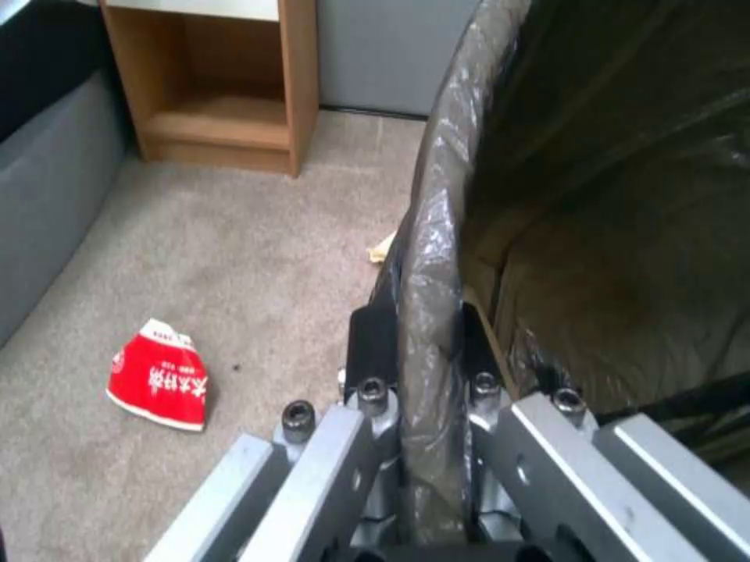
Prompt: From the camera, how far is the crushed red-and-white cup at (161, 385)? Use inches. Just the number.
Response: 22

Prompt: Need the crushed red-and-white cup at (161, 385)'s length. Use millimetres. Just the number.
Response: 155

